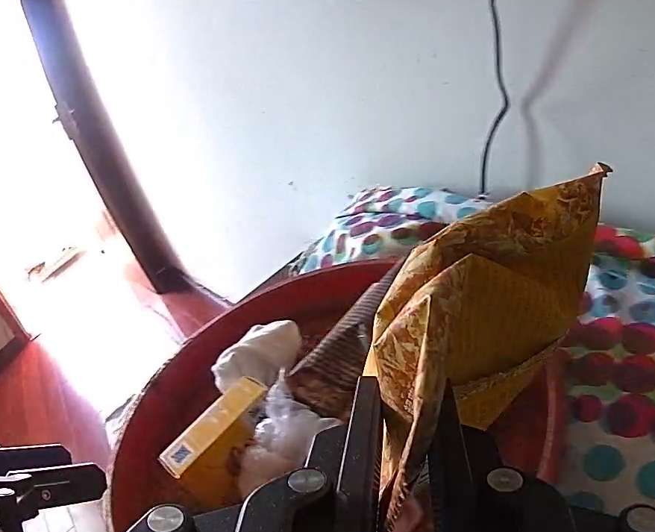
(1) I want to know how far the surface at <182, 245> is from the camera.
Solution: Looks like 1.717 m.
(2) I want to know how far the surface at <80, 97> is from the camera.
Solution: Looks like 1.688 m.
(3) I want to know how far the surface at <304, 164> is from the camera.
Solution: Looks like 0.741 m.
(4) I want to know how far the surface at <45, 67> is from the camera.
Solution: Looks like 1.554 m.
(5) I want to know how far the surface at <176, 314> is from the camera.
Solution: Looks like 1.939 m.
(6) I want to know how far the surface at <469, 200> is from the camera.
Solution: Looks like 0.429 m.
